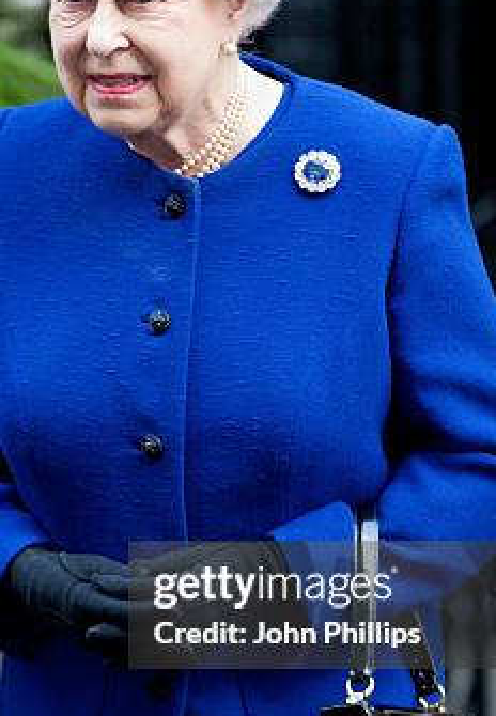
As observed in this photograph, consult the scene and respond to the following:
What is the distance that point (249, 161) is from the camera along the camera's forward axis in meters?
5.81

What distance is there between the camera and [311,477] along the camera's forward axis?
5605 millimetres

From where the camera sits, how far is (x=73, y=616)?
17.8ft

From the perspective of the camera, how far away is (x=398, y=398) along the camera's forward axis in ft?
18.8

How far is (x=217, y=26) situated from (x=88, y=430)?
0.43m

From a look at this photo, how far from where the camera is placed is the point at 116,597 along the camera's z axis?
17.7ft

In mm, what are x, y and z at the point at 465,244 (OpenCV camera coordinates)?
(221, -116, 5721)

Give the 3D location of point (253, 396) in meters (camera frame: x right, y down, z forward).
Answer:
(0.01, 0.04, 5.61)

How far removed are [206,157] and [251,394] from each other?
12.5 inches

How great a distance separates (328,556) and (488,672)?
986cm

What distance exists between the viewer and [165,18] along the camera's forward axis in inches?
216

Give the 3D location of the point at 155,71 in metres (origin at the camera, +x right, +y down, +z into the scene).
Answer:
(-0.09, -0.28, 5.53)

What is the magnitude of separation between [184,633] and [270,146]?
61 centimetres

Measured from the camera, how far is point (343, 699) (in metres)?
5.74

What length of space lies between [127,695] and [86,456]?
254mm

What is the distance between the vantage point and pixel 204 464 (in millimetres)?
5644

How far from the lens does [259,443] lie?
18.4 ft

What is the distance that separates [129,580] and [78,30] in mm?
549
